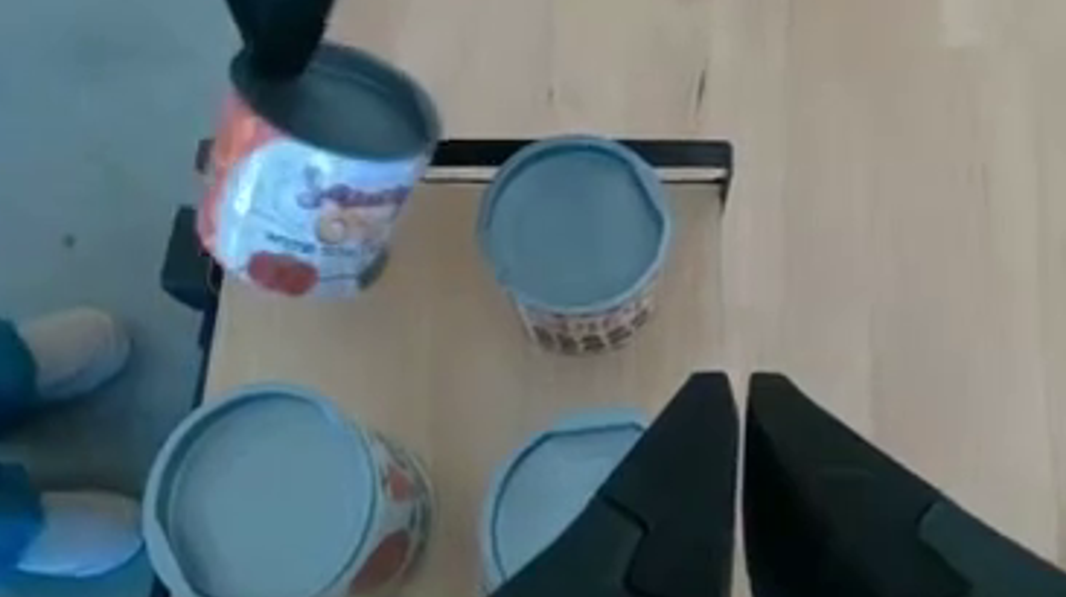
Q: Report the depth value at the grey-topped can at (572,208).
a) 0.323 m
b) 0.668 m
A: a)
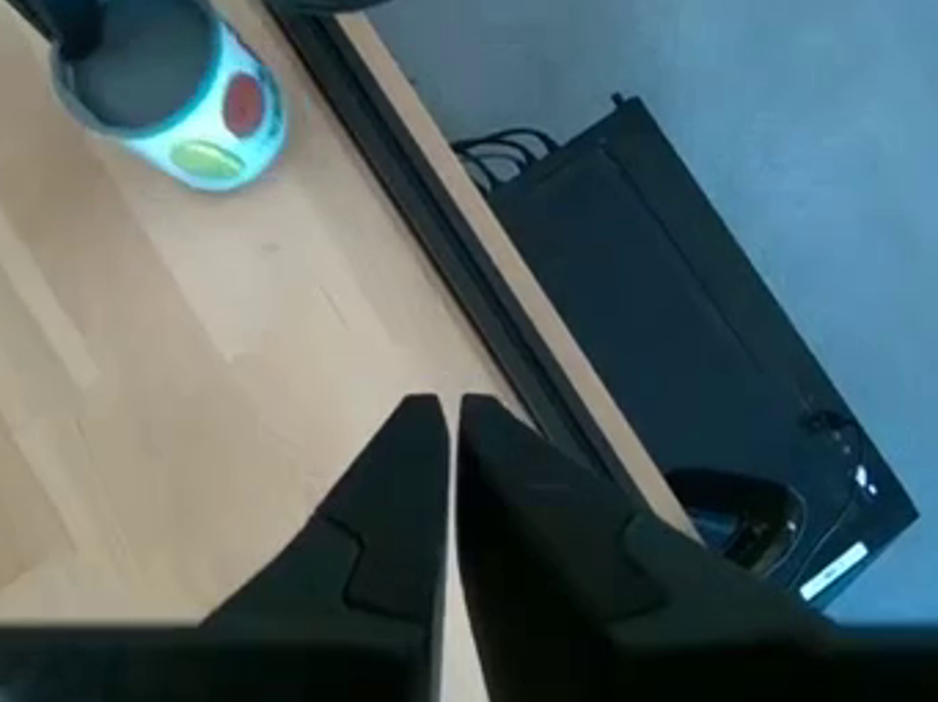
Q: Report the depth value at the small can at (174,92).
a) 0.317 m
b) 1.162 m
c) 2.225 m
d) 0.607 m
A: a)
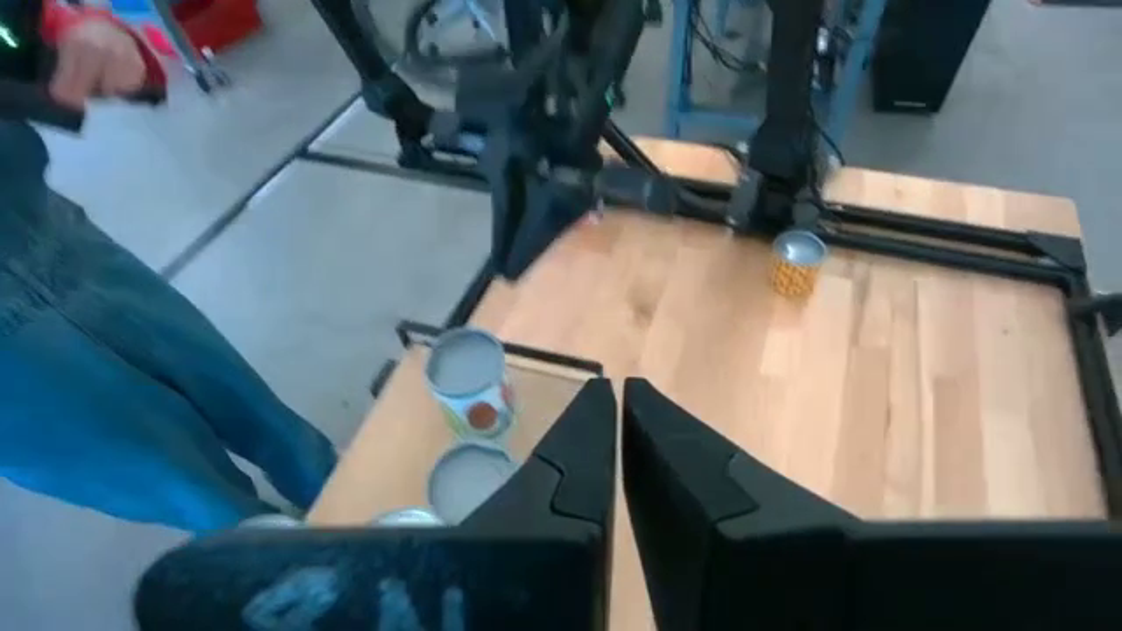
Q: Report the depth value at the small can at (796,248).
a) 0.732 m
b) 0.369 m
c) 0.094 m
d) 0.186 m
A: a)
